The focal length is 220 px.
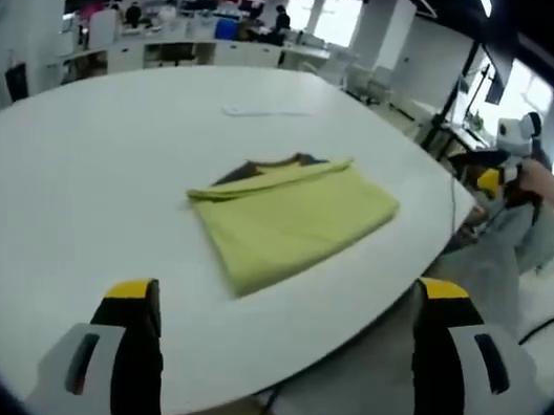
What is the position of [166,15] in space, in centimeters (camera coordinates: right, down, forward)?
(-273.1, -445.5, 326.6)

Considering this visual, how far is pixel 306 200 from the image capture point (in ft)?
1.283

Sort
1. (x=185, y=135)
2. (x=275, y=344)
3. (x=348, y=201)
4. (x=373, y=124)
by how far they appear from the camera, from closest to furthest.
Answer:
(x=275, y=344) < (x=348, y=201) < (x=185, y=135) < (x=373, y=124)

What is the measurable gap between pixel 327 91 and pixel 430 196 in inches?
29.13

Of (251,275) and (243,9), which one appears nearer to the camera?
(251,275)

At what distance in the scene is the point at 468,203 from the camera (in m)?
0.562

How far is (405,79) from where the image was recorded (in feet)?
12.785

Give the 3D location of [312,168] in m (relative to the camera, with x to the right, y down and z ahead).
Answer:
(0.073, -0.081, 0.452)

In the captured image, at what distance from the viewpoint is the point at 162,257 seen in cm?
26.0

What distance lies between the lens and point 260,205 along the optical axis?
355 millimetres

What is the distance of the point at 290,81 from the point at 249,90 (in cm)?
34.0

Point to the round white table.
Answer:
(66, 183)

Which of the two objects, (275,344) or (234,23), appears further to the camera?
(234,23)

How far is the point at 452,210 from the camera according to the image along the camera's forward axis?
0.502m

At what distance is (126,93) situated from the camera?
1.838 ft

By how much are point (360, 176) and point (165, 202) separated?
16.12 inches

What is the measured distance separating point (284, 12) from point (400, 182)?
5.217 meters

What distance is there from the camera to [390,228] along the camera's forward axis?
392 millimetres
